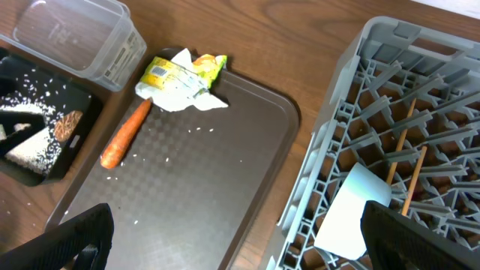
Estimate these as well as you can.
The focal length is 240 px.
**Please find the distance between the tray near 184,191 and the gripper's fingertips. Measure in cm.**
Approximately 32.5 centimeters.

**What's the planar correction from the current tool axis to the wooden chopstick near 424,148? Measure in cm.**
Right: 27.6 centimeters / down: 9.9 centimeters.

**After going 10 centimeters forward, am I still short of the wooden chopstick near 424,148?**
Yes.

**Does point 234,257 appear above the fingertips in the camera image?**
No.

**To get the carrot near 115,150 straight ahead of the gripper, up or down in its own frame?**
Down.

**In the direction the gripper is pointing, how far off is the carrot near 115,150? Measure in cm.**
Approximately 27.9 centimeters.

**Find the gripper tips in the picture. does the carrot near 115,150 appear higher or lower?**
Higher.

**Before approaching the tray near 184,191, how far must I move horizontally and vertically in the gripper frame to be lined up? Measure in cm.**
Left: 9.0 centimeters / down: 18.2 centimeters.

